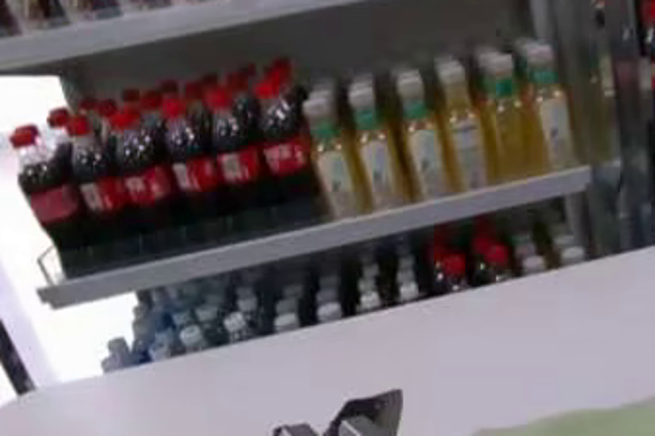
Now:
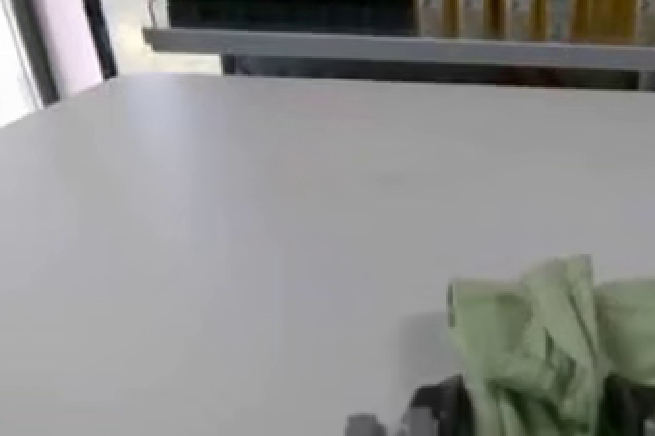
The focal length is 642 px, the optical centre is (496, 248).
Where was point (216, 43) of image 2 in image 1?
[120, 283]
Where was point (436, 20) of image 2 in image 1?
[350, 200]
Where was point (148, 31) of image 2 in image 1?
[43, 291]
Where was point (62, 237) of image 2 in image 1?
out of view
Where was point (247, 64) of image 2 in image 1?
[159, 294]
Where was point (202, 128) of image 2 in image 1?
out of view
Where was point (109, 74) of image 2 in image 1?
[6, 352]
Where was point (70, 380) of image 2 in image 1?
out of view
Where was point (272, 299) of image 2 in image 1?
out of view
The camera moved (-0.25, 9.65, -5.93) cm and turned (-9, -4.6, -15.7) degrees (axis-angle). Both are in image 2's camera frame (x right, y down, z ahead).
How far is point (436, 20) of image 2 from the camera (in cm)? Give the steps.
Same point in image 1: (350, 200)
Lens distortion: small
Without the rotation = (350, 200) rotated by (9, 4.6, 15.7) degrees = (432, 67)
Parallax in y = 67 − 20 = 47 px
Pixels from centre = 67 − 248 = -181 px
Depth = (focal length × move down − pixels from centre × move ahead) ÷ parallax = (642 × 9.65 − (-181) × (-5.93)) ÷ 47 = (6195.3 − 1073.33) ÷ 47 = 5121.97 ÷ 47 = 109.0 cm
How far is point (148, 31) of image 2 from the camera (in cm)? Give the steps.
Same point in image 1: (43, 291)
Lens distortion: small
Without the rotation = (43, 291) rotated by (9, 4.6, 15.7) degrees = (128, 78)
Parallax in y = 78 − 31 = 47 px
Pixels from centre = 78 − 248 = -170 px
Depth = (focal length × move down − pixels from centre × move ahead) ÷ parallax = (642 × 9.65 − (-170) × (-5.93)) ÷ 47 = (6195.3 − 1008.1) ÷ 47 = 5187.2 ÷ 47 = 110.4 cm
